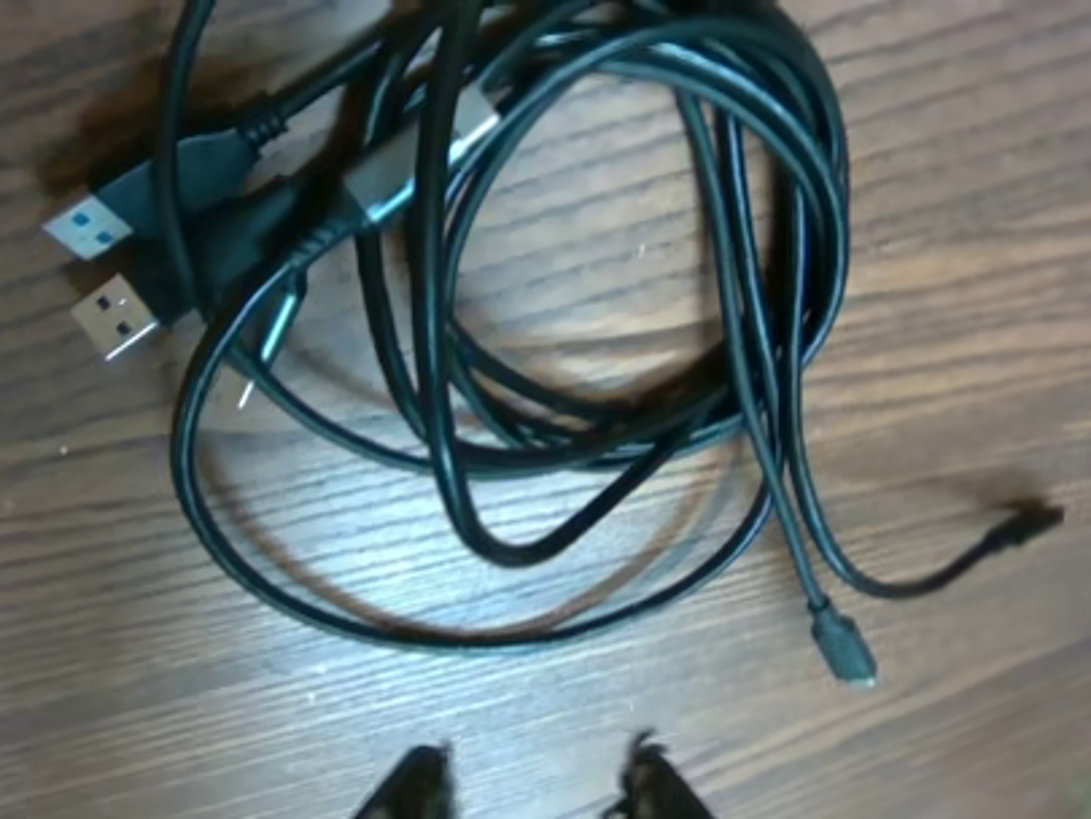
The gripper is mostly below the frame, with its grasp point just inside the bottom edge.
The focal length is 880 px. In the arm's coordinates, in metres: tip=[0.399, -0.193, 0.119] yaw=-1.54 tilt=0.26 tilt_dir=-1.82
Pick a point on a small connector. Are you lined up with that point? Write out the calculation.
Small connector: at (119, 321)
Where the gripper would land: (427, 417)
Error right in the image ≈ -0.056 m
Error up in the image ≈ 0.019 m
Image right, in the arm's axes = (cos(yaw), sin(yaw)) = (cos(-1.54), sin(-1.54)) = (0.031, -1.000)
Image up, in the arm's axes = (-sin(yaw), cos(yaw)) = (1.000, 0.031)
Move = error right × image right + error up × image up = -0.056 × (0.031, -1.000) + 0.019 × (1.000, 0.031) = (0.017, 0.057) m
Goal = tip + move = (0.399, -0.193) + (0.017, 0.057) = (0.416, -0.136) m
Length of the move = √(0.017² + 0.057²) = 0.059 m
Lined up (within 0.02 m)? 0.059 ≥ 0.02, so no
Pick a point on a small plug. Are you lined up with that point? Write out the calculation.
Small plug: at (836, 634)
Where the gripper would land: (427, 417)
Error right in the image ≈ 0.123 m
Error up in the image ≈ -0.097 m
Image right, in the arm's axes = (cos(yaw), sin(yaw)) = (cos(-1.54), sin(-1.54)) = (0.031, -1.000)
Image up, in the arm's axes = (-sin(yaw), cos(yaw)) = (1.000, 0.031)
Move = error right × image right + error up × image up = 0.123 × (0.031, -1.000) + (-0.097) × (1.000, 0.031) = (-0.093, -0.126) m
Goal = tip + move = (0.399, -0.193) + (-0.093, -0.126) = (0.306, -0.319) m
Length of the move = √((-0.093)² + (-0.126)²) = 0.157 m
Lined up (within 0.02 m)? 0.157 ≥ 0.02, so no
